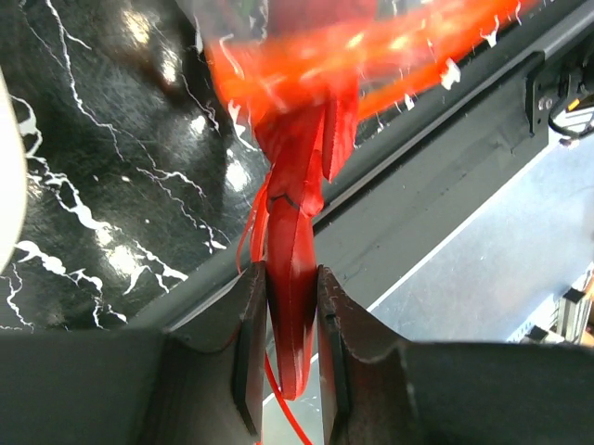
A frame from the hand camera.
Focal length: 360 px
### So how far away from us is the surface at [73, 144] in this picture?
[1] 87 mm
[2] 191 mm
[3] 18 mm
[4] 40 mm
2

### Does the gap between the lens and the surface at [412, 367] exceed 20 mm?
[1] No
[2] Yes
2

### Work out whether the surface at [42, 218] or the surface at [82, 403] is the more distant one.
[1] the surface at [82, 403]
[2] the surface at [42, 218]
2

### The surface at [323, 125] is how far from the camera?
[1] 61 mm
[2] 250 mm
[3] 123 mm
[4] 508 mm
3

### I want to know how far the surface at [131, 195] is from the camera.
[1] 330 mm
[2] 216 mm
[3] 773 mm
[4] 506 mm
2

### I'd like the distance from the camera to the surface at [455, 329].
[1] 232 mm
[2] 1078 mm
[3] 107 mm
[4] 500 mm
4

